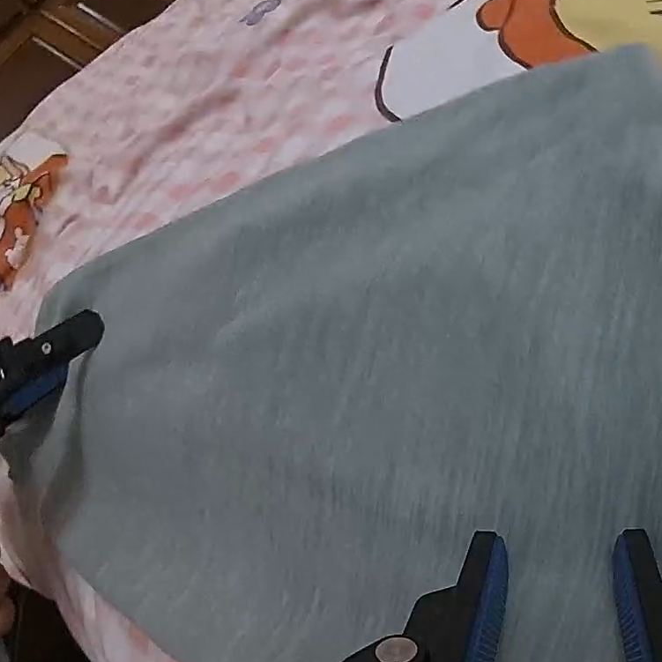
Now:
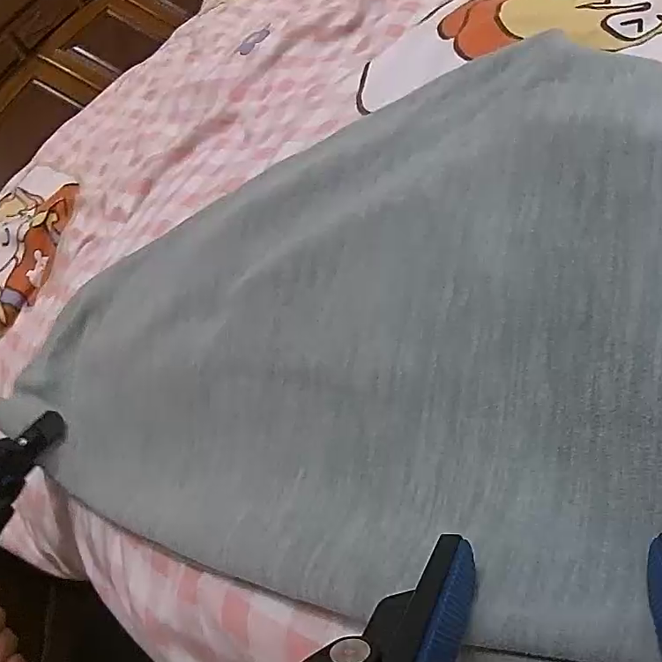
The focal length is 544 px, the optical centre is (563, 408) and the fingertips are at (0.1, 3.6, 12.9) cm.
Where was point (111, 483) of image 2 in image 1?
[82, 530]
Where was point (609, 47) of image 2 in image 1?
out of view
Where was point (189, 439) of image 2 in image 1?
[172, 512]
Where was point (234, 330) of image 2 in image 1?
[224, 390]
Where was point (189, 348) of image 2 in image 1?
[167, 403]
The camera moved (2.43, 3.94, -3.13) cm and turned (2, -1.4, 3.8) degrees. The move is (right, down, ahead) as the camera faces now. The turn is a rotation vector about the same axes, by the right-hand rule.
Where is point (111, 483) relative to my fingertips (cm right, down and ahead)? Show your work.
Match in image 1: (82, 530)
Lens distortion: too large to triangulate
Estimated depth ~ 21.0 cm
Right of the camera ~ -23.8 cm
Down from the camera ~ 3.9 cm
Offset = (right, down, depth) - fingertips = (-23.8, 3.9, 21.0) - (0.1, 3.6, 12.9) = (-23.9, 0.3, 8.1) cm
If I closed now, would that point be between the fingertips? no
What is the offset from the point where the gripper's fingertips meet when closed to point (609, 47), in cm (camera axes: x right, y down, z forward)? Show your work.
Match in image 1: out of view, so can't triangulate
Estimated depth ~ 20.0 cm
Right of the camera ~ 2.0 cm
Down from the camera ~ -15.9 cm
Offset = (right, down, depth) - fingertips = (2.0, -15.9, 20.0) - (0.1, 3.6, 12.9) = (1.9, -19.5, 7.1) cm
If I closed now, would that point be between the fingertips? no
